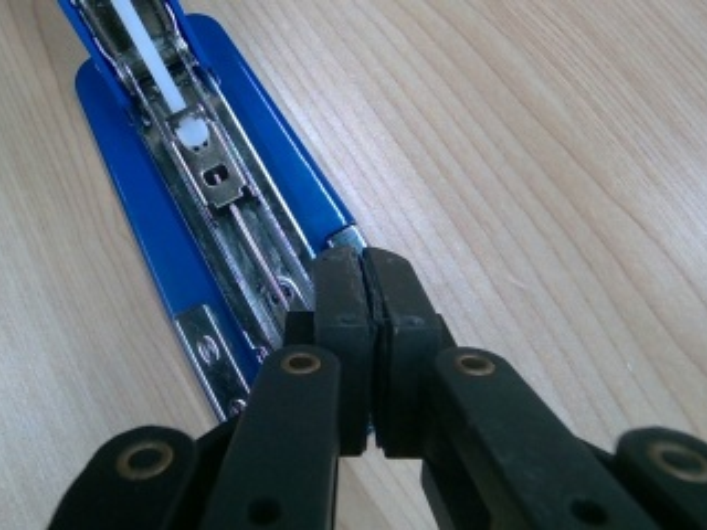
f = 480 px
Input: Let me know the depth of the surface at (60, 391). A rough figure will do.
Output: Roughly 124 mm.
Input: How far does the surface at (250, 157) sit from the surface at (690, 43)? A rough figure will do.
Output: Roughly 157 mm.
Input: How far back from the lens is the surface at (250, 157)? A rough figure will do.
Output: Roughly 138 mm.
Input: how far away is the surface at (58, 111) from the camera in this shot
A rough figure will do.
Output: Roughly 143 mm.
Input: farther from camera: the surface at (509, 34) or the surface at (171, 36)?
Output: The surface at (509, 34).
